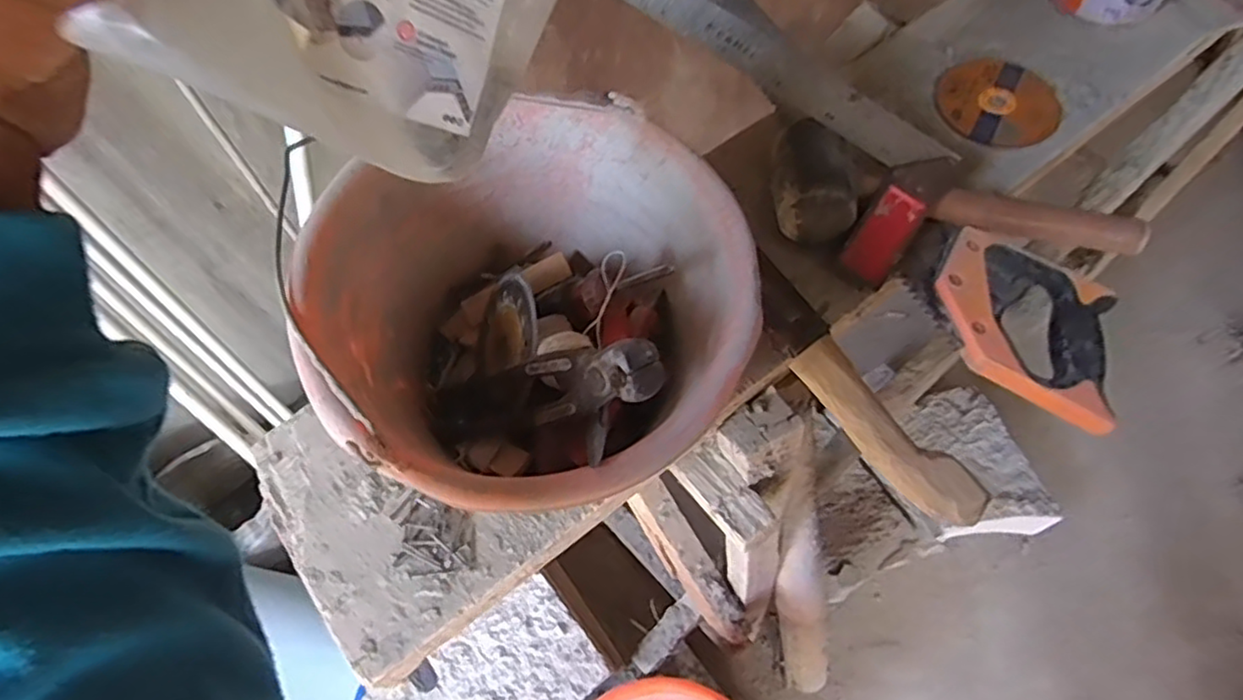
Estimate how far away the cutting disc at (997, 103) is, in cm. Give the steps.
Endpoints: (933, 103), (1062, 104)
True size ≈ 11.7 cm
Size in the image = √((1062 − 933)² + (104 − 103)²) = 129 px
Focal length ≈ 670 px
Depth = focal length × true size / size in the image = 670 × 11.7 / 129 = 60.8 cm
